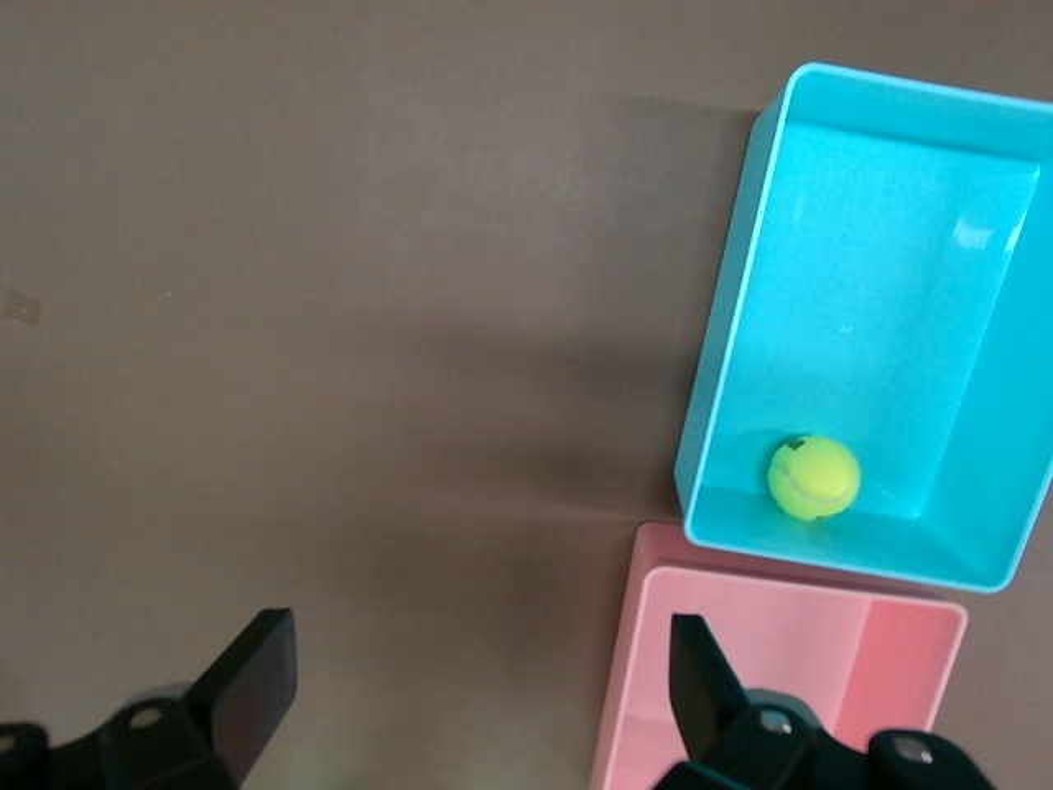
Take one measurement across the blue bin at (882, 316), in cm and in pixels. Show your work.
Physical size ≈ 31.1 cm
Edge pixels: (846, 569), (932, 84)
Apparent size = sqrt((932 - 846)^2 + (569 - 84)^2) = 493 px
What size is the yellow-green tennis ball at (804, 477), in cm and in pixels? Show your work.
Physical size ≈ 6.6 cm
Edge pixels: (769, 477), (859, 477)
Apparent size = 859 - 769 = 90 px
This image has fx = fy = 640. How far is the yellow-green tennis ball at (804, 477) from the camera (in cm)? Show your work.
Depth = focal length * physical size / apparent size = 640 * 6.6 / 90 = 46.9 cm
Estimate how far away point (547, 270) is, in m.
0.511
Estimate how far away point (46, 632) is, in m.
0.607
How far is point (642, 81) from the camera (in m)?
0.475
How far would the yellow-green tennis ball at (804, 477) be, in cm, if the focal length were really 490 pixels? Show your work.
Depth = focal length * physical size / apparent size = 490 * 6.6 / 90 = 35.9 cm
